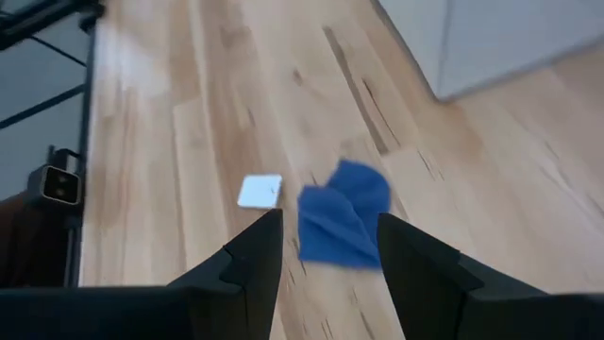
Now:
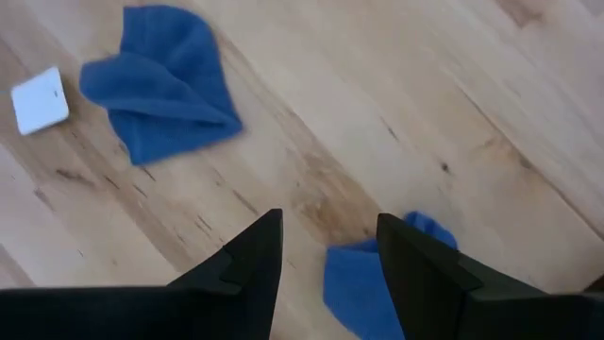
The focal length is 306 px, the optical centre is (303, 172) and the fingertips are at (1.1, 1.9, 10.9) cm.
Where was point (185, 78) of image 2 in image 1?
[361, 215]
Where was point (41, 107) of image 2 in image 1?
[258, 194]
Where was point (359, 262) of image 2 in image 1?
out of view
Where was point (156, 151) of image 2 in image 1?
[317, 255]
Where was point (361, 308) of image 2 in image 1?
out of view
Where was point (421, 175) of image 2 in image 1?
out of view
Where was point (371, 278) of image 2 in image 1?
out of view
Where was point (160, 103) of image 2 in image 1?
[338, 226]
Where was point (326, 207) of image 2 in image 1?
out of view
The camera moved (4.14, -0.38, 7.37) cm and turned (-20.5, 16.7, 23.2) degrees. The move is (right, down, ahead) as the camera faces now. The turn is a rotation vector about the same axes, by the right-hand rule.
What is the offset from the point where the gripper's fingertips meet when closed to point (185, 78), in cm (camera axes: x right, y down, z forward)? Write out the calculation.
Same point in image 1: (361, 215)
Lens distortion: small
Without the rotation = (361, 215) rotated by (20.5, -16.7, -23.2) degrees = (263, 98)
Parallax in x = 263 - 185 = 78 px
Pixels from centre = 263 - 303 = -40 px
Depth = (focal length × move right - pixels from centre × move ahead) / parallax = (306 × 4.14 - (-40) × 7.37) / 78 = (1266.84 - (-294.8)) / 78 = 1561.64 / 78 = 20.0 cm
Right of the camera = (x - centre x) × depth / focal length = (185 - 303) × 20.0 / 306 = -7.7 cm
Down from the camera = (y - centre y) × depth / focal length = (78 - 172) × 20.0 / 306 = -6.1 cm
Offset = (right, down, depth) - fingertips = (-7.7, -6.1, 20.0) - (1.1, 1.9, 10.9) = (-8.8, -8.0, 9.1) cm
Between the fingers? no
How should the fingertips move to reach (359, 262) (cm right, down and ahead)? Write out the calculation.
Same point in image 1: out of view, so can't triangulate
Estimated depth ≈ 18.6 cm
Right of the camera = (x - centre x) × depth / focal length = (359 - 303) × 18.6 / 306 = 3.4 cm
Down from the camera = (y - centre y) × depth / focal length = (262 - 172) × 18.6 / 306 = 5.5 cm
Offset = (right, down, depth) - fingertips = (3.4, 5.5, 18.6) - (1.1, 1.9, 10.9) = (2.3, 3.6, 7.7) cm
Between the fingers? no
